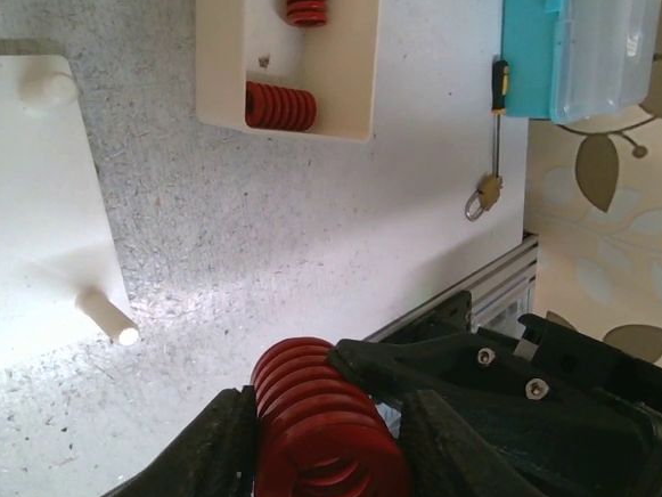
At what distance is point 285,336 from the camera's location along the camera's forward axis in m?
0.40

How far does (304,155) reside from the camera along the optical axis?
14.72 inches

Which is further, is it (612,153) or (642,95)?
(612,153)

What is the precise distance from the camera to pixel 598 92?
0.49 m

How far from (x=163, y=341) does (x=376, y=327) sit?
238 mm

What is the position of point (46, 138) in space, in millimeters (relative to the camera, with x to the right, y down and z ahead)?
(-154, -59, 238)

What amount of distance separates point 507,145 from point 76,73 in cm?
51.4

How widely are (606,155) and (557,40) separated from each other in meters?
0.22

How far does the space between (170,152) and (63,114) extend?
6.9 centimetres

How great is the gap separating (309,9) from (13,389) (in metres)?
0.32

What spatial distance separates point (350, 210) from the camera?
1.387ft

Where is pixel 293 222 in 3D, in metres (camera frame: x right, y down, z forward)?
(-0.032, -0.022, 0.379)

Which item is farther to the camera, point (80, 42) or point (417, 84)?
point (417, 84)

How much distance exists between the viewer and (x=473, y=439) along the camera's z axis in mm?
66

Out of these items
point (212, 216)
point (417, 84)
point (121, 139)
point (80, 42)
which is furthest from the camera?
point (417, 84)

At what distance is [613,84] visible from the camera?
48.5cm

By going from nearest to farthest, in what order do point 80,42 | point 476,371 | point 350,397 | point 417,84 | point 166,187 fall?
point 350,397 → point 476,371 → point 80,42 → point 166,187 → point 417,84

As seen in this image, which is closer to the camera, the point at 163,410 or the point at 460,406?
the point at 460,406

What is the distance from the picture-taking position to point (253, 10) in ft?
1.04

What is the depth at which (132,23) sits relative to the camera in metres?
0.27

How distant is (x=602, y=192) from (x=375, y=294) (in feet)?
1.34

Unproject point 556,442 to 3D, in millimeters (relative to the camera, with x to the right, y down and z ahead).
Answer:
(54, 47, 105)

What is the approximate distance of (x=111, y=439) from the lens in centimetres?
30.6
